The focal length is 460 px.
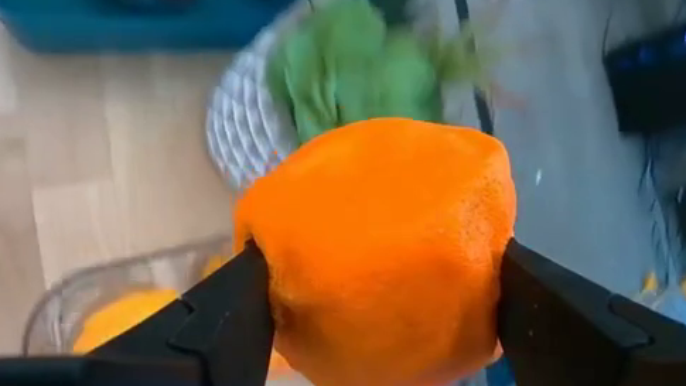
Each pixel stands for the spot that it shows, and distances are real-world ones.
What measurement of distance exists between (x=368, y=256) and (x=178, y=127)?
278mm

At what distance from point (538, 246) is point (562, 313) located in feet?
7.280

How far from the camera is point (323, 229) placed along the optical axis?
91mm

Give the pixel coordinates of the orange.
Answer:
[381,253]

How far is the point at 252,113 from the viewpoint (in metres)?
0.265

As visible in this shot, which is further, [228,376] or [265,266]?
[265,266]

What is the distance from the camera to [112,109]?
1.005ft

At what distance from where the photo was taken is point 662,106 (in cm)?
257.8

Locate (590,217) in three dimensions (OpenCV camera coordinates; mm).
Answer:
(1301, 126, 2410)

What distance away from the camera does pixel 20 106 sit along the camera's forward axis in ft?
0.911

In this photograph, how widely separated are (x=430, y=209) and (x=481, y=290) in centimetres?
2.0

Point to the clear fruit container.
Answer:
[62, 303]

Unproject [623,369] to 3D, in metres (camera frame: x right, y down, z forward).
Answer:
(0.037, 0.024, 0.061)

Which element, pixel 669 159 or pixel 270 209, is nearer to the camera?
pixel 270 209

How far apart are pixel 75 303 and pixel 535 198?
2135mm

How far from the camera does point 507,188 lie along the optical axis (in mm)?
97

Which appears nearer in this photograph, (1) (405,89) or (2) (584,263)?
(1) (405,89)

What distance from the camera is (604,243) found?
2.453 meters

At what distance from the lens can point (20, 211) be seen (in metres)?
0.273
